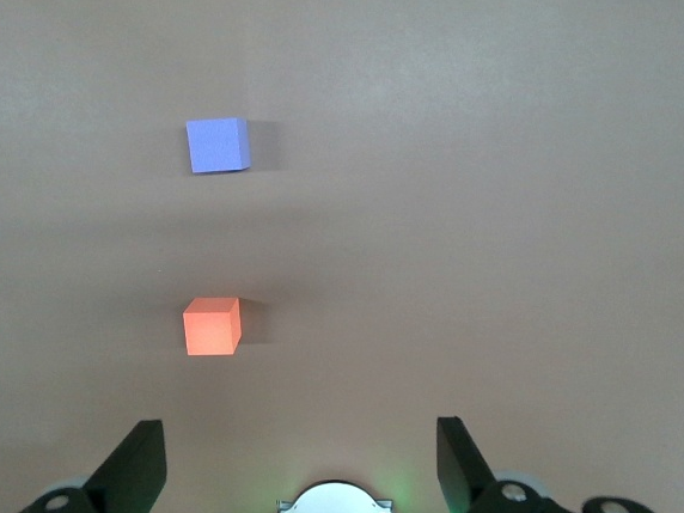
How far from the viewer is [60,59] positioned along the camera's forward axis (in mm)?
569

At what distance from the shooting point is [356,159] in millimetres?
603

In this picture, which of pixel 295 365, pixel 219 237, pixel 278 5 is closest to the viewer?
pixel 278 5

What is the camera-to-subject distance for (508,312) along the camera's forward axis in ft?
2.15

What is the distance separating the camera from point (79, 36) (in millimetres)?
562

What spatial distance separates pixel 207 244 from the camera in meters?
0.63

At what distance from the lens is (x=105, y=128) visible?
591 millimetres

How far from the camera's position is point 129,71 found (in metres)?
0.57

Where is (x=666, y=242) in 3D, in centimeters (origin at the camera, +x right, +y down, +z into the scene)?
(44.0, -1.9, 63.1)

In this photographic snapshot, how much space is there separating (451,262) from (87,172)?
0.50m

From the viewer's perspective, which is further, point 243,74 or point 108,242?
point 108,242

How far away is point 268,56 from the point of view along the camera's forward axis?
1.869 ft

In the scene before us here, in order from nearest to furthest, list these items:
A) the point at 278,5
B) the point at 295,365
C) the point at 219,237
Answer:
the point at 278,5
the point at 219,237
the point at 295,365

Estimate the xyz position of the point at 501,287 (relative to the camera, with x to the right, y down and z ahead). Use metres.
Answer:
(0.222, 0.043, 0.647)

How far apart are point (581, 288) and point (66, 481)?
0.84 m

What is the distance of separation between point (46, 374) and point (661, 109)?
92.9 centimetres

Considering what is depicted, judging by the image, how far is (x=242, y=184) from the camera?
0.61 meters

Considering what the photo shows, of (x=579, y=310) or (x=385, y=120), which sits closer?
(x=385, y=120)

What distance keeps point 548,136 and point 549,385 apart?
358 mm

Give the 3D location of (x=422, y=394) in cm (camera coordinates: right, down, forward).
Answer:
(12.0, 20.5, 69.0)

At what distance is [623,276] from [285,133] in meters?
0.50

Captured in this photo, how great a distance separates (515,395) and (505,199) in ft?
0.97
